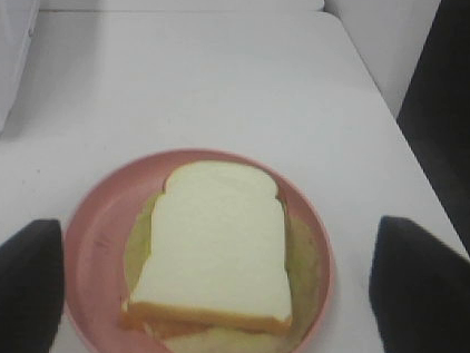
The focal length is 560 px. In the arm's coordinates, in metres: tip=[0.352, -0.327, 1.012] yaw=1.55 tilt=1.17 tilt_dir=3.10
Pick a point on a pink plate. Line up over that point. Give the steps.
Pink plate: pixel (96, 237)
Going straight down, the gripper lands: below the picture
Offset right in the picture ≈ -0.072 m
Offset up in the picture ≈ 0.190 m
Picture right, in the arm's axes = (cos(yaw), sin(yaw)) = (cos(1.55), sin(1.55)) = (0.021, 1.000)
Picture up, in the arm's axes = (-sin(yaw), cos(yaw)) = (-1.000, 0.021)
Move = offset right · picture right + offset up · picture up = -0.072 · (0.021, 1.000) + 0.190 · (-1.000, 0.021) = (-0.192, -0.068) m
Target = tip + move = (0.352, -0.327) + (-0.192, -0.068) = (0.160, -0.395) m
Distance to move = √((-0.192)² + (-0.068)²) = 0.204 m
Already lined up (within 0.02 m)? 0.204 ≥ 0.02, so no
